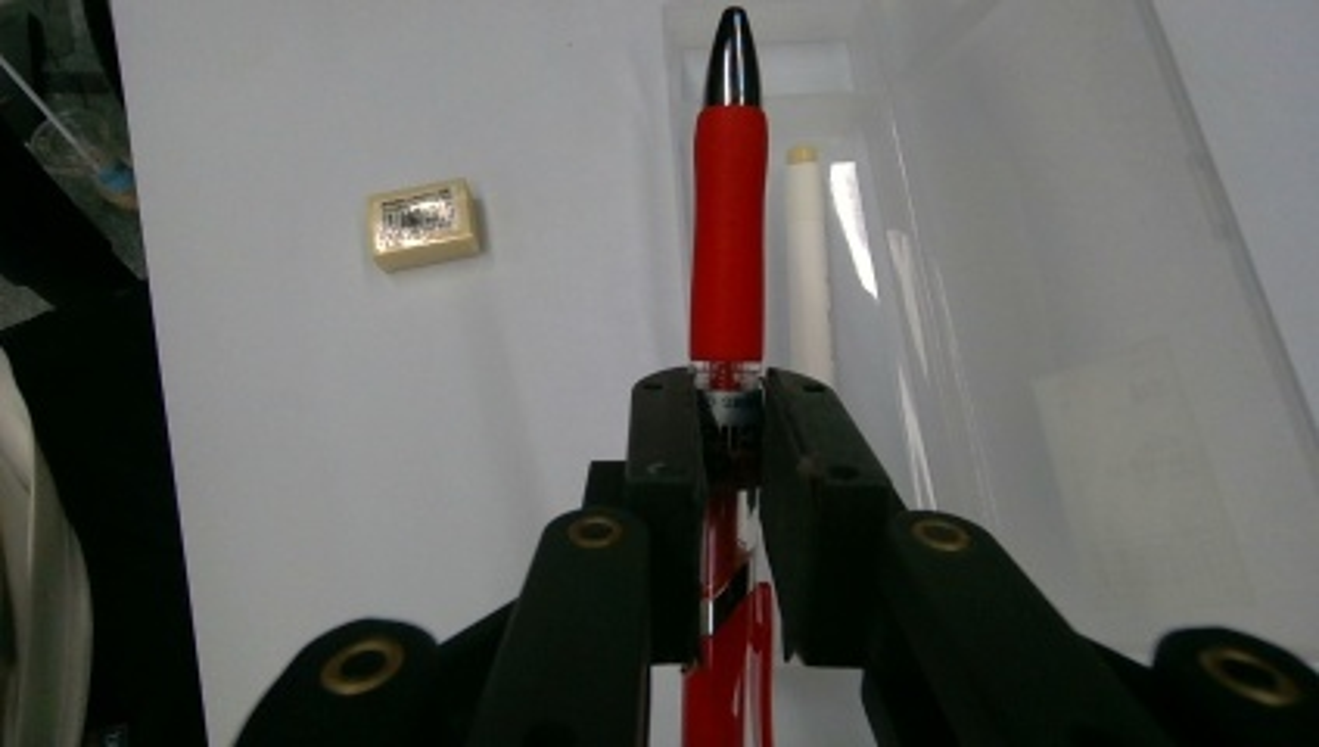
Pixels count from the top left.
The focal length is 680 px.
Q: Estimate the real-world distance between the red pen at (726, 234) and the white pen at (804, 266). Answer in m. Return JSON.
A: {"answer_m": 0.135}
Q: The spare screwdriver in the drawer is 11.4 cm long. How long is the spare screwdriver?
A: The spare screwdriver is 11.4 cm long.
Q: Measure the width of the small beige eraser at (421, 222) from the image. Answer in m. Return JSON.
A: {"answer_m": 0.035}
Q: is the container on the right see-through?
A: Yes, it's clear plastic.
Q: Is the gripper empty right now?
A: No, it's holding something.
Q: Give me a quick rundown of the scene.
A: A black two-finger gripper is holding a red pen with a shiny dark tip above a white surface. A small beige block with a barcode label sits to the left, and a clear plastic container is on the right. A white stick-like object with a yellowish end is visible beside the pen.
